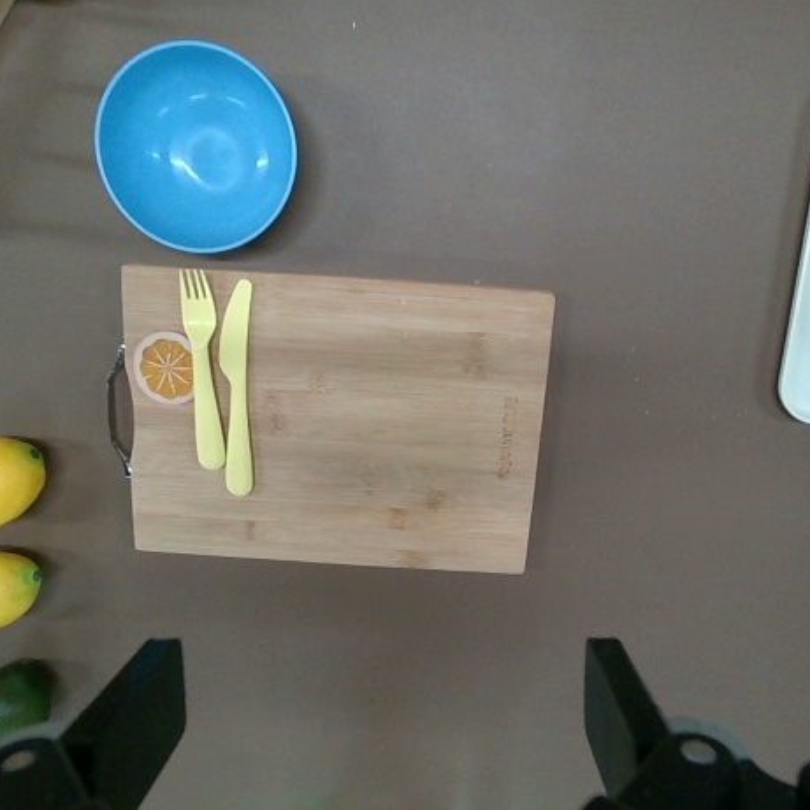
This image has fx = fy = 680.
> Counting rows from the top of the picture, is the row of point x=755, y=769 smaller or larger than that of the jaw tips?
The row number is larger for point x=755, y=769.
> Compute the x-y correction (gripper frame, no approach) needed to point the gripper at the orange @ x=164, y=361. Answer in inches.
It's 7.6 inches to the left and 2.3 inches up.
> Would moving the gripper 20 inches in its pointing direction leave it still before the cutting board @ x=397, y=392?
no
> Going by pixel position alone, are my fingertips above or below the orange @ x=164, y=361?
In the photo, the fingertips are below the orange @ x=164, y=361.
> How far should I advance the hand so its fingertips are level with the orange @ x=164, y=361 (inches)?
Close to 14.3 inches.
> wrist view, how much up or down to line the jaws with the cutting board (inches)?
Should be 1.3 inches up.
